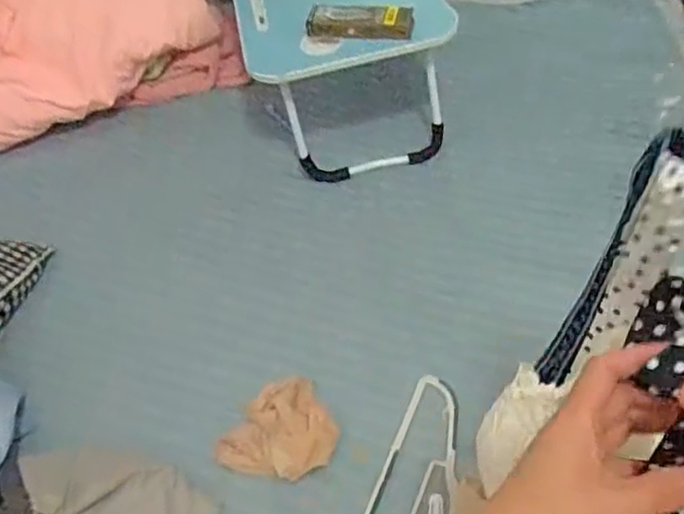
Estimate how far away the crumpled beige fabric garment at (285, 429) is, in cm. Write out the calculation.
Endpoints: (220, 438), (339, 438)
Actual size ~ 17.8 cm
Apparent size = 339 - 220 = 119 px
Focal length ~ 660 px
Depth = focal length * actual size / apparent size = 660 * 17.8 / 119 = 98.7 cm
